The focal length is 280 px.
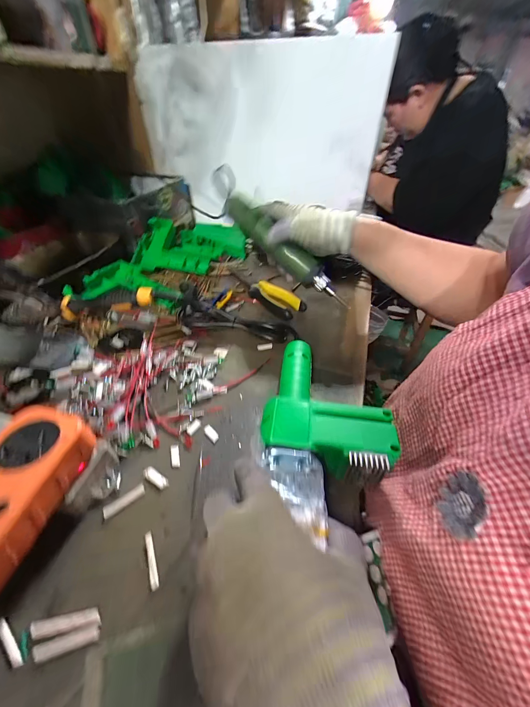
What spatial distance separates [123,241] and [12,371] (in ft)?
0.99

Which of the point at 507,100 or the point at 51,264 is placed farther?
the point at 507,100

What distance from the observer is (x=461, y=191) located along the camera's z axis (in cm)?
83.2

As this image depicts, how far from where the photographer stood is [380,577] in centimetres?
20.7

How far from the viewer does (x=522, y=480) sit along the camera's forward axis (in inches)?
5.75

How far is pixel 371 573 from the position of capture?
0.684 feet

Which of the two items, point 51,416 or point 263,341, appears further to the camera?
point 263,341

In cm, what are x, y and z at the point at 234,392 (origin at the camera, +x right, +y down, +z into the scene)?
(-3.6, 4.6, 32.9)

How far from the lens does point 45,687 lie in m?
0.16

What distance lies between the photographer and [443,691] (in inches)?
6.48

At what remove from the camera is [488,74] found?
2.484 feet

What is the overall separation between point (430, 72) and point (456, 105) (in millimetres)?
114

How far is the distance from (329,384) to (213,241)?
41.0cm

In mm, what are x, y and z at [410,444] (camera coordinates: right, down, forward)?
(127, 80, 243)

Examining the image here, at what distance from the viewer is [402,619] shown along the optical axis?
0.20 meters

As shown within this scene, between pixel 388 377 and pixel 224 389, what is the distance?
1.27 metres

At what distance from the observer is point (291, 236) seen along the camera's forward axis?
384 mm

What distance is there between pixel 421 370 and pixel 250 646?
0.23 m

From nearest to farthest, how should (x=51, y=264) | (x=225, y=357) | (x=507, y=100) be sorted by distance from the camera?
1. (x=225, y=357)
2. (x=51, y=264)
3. (x=507, y=100)

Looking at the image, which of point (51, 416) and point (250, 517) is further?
point (51, 416)

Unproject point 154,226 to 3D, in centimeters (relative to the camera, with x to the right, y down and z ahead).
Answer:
(-22.1, -25.5, 55.5)

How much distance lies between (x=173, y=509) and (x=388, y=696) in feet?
0.58

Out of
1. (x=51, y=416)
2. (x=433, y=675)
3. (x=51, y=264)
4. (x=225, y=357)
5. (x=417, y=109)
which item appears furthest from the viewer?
(x=417, y=109)
